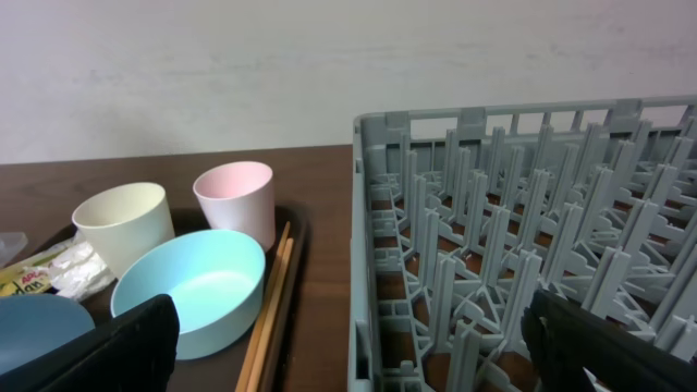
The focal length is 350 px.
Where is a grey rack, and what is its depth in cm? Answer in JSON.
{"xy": [506, 212], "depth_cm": 26.7}
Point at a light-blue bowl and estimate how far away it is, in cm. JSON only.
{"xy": [202, 268], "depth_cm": 33.4}
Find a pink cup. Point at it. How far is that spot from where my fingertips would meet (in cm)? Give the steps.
Where the fingertips would meet: at (344, 324), depth: about 9.5 cm
Pink cup: at (235, 175), depth: about 37.4 cm
Forward = object depth - fingertip depth = 37.4 - 9.5 = 27.9 cm
Right of the fingertips: about -11.6 cm
Down from the fingertips: about -5.5 cm
Distance = sqrt(forward^2 + right^2 + down^2) = sqrt(27.9^2 + (-11.6)^2 + (-5.5)^2) = 30.7 cm
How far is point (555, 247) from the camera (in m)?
0.28
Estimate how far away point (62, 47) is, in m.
0.56
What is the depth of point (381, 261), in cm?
33.9
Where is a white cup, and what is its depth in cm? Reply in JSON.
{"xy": [138, 227], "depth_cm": 30.4}
